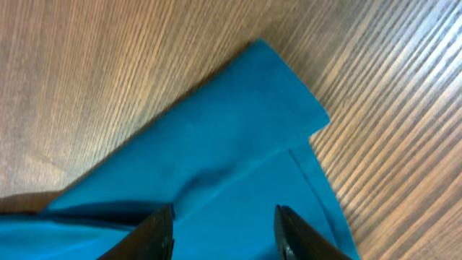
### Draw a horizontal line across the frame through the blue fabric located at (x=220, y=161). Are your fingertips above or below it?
The fingertips appear below the blue fabric located at (x=220, y=161) in the frame.

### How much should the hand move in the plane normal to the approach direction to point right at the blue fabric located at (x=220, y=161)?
Aligning the claw with the blue fabric located at (x=220, y=161) in the gripper's own frame takes 8 mm to the left and 36 mm down.

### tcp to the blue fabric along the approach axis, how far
In the pointing direction, the distance still to close between the jaws and the blue fabric is 97 mm.

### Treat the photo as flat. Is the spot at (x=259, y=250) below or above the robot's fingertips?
In the photo, the spot at (x=259, y=250) is below the robot's fingertips.

